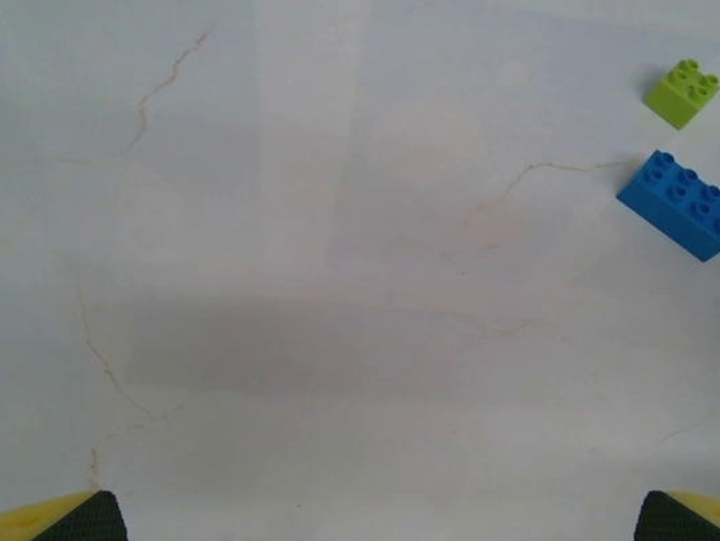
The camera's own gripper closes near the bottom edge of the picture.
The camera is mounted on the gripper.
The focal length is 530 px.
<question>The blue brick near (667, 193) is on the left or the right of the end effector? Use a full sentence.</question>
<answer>In this image, the blue brick near (667, 193) sits on the gripper's right.</answer>
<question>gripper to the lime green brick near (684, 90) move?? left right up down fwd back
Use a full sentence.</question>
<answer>To bring the fingertips to the lime green brick near (684, 90), the gripper must move 19.7 centimeters right, 6.0 centimeters up and 29.6 centimeters forward.</answer>
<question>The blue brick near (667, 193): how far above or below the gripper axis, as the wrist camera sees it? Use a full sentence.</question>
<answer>In the eye-in-hand camera, the up/down gap between the gripper's aim and the blue brick near (667, 193) is 0.9 centimeters up.</answer>
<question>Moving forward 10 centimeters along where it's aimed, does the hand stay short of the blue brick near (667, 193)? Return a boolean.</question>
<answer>True</answer>
